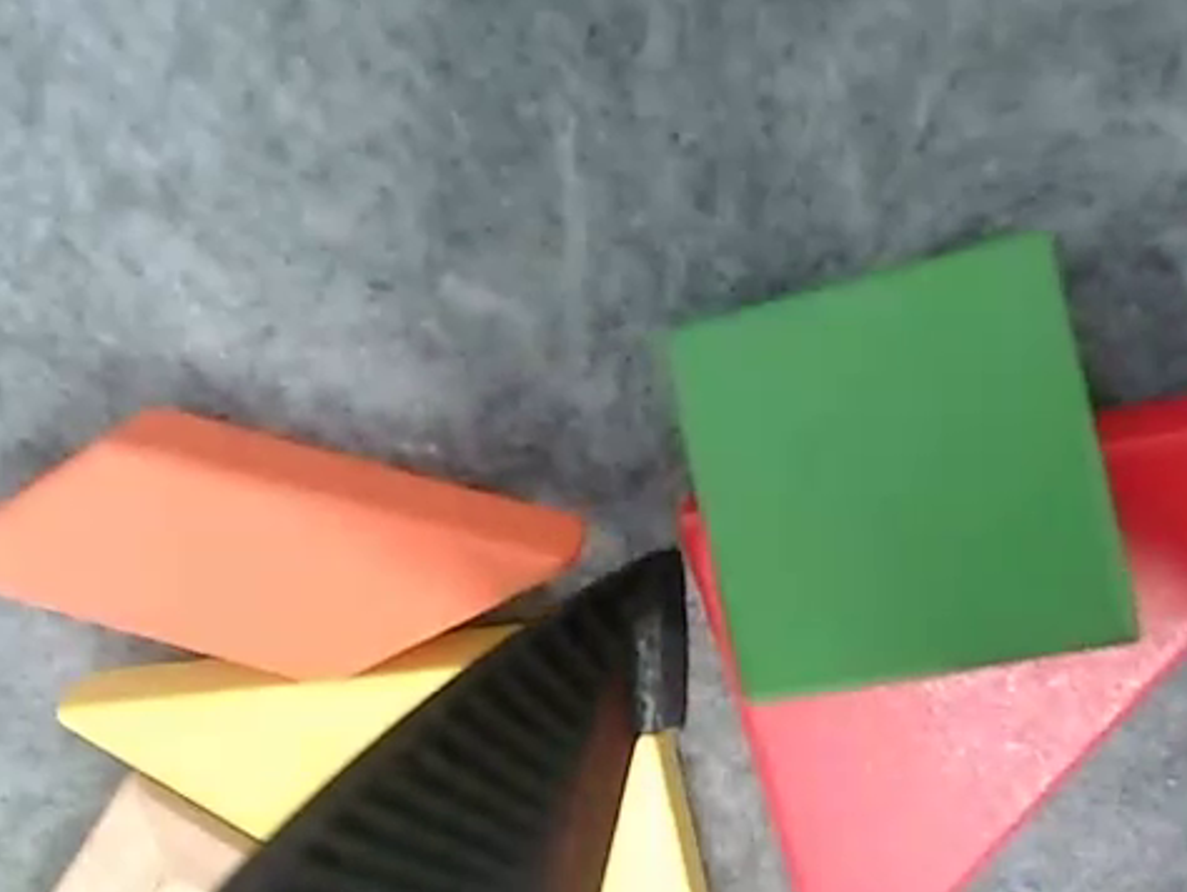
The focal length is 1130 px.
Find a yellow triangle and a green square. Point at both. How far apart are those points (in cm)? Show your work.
Yellow triangle: pixel (249, 742), depth ≈ 13.3 cm
Green square: pixel (895, 454), depth ≈ 9.4 cm
Difference in the image plane ≈ 8.0 cm
Depth difference = 13.3 - 9.4 = 3.9 cm
Distance = √(difference in the image plane² + depth difference²) = √(8.0² + 3.9²) = 8.9 cm
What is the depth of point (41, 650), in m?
0.14
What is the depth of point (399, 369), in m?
0.12
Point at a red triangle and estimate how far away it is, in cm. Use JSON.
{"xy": [895, 785], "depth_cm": 11.5}
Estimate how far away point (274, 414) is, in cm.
12.5
